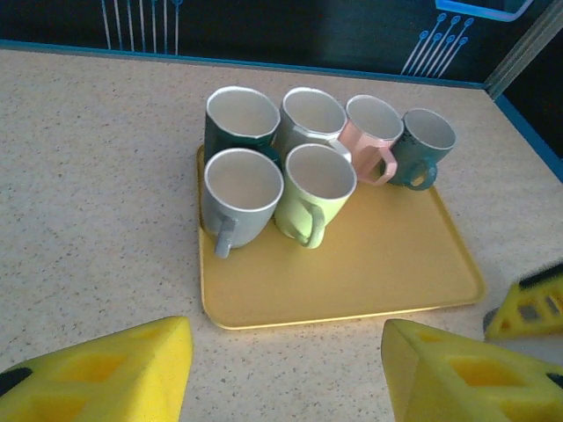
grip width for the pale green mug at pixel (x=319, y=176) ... 7.1cm.
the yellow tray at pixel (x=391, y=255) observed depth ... 46.6cm.
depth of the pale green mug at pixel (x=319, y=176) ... 39.5cm.
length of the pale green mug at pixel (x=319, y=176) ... 11.6cm.
